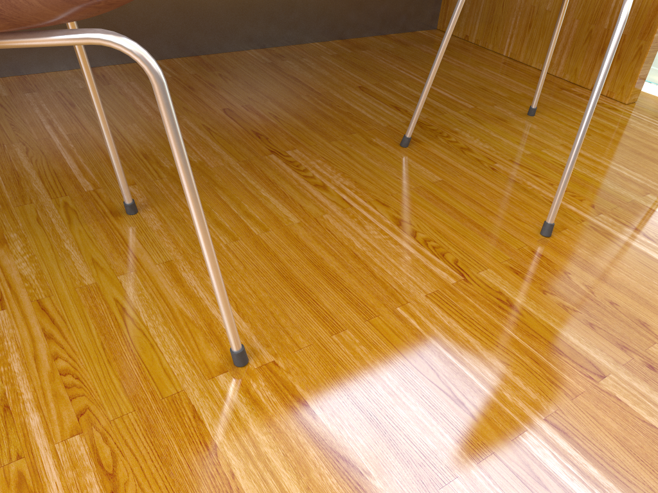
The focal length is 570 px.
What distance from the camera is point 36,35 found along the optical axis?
434 mm

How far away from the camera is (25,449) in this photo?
1.79 ft

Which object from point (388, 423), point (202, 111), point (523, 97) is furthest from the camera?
point (523, 97)

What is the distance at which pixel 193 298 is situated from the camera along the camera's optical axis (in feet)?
2.43

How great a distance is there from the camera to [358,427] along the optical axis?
600 mm

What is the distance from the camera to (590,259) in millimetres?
893

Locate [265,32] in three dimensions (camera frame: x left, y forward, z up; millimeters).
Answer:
(177, 1597, 600)

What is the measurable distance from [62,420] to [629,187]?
1047mm

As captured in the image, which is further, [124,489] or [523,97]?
[523,97]

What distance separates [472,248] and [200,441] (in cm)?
51

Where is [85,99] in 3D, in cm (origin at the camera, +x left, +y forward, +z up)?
(52, 122, 31)

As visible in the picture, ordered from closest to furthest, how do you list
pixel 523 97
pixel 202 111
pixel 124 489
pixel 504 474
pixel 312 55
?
pixel 124 489 → pixel 504 474 → pixel 202 111 → pixel 523 97 → pixel 312 55

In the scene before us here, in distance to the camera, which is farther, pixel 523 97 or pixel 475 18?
pixel 475 18

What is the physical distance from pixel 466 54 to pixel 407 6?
27 centimetres

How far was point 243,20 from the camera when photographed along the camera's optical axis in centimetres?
154

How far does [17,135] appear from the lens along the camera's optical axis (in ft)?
3.49

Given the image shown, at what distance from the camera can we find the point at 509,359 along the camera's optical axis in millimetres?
701

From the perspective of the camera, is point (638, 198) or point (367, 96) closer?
point (638, 198)

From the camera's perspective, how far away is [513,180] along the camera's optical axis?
1.09 m

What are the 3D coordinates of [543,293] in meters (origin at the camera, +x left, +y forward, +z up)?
(-0.31, 0.81, -0.07)

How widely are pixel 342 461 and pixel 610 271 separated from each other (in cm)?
55

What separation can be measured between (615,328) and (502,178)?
16.1 inches

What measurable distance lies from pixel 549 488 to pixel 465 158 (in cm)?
73
